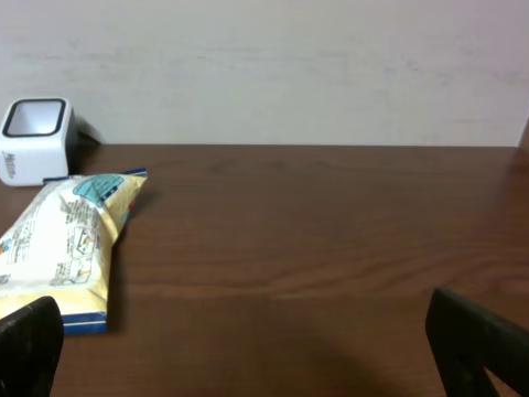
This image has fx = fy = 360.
Does a leftward nudge carry the white printed packet at 49,258 toward the centre or away from the centre of the image?
A) away from the centre
B) toward the centre
A
If this image were rotated 180 degrees, which side of the gripper would the white printed packet at 49,258 be on, right or left?
A) right
B) left
A
